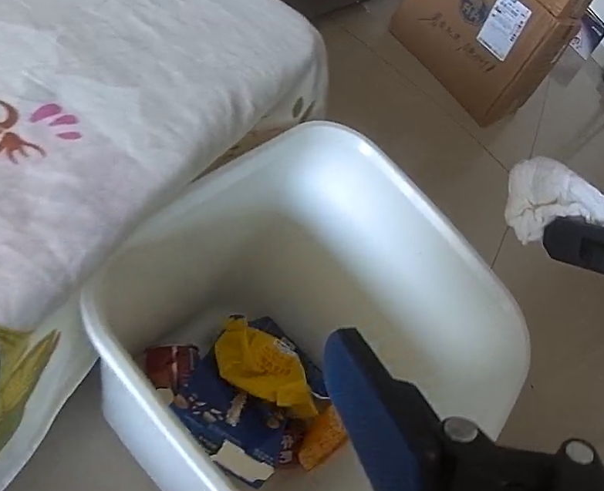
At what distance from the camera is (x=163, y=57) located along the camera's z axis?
213 mm

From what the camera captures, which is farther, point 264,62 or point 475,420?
point 475,420

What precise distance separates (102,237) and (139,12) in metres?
0.148

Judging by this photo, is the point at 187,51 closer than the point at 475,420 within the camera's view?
Yes

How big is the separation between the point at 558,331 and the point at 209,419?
27.12 inches

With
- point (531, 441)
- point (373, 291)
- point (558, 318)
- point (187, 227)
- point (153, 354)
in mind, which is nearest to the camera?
point (187, 227)

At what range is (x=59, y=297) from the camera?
143mm

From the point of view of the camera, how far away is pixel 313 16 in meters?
0.808

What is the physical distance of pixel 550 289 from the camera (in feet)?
2.614

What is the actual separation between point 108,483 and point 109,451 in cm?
3.2

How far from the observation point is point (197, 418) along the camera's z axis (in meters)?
0.309

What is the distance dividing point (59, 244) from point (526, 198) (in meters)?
0.195

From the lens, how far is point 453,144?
873 millimetres

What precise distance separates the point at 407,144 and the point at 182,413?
633mm

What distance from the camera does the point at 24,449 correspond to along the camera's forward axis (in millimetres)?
227

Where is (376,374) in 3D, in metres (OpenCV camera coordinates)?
(0.017, 0.027, 0.097)

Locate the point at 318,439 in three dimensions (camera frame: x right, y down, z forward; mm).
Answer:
(23, 174, 406)

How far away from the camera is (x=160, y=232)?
8.93 inches

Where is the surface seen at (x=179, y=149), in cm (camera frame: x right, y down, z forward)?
(-4.9, -3.9, 18.6)

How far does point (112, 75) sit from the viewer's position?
0.193 metres

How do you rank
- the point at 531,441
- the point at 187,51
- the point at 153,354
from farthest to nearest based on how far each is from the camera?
1. the point at 531,441
2. the point at 153,354
3. the point at 187,51

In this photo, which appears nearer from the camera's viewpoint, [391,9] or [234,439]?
[234,439]

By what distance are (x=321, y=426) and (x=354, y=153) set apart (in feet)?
0.793
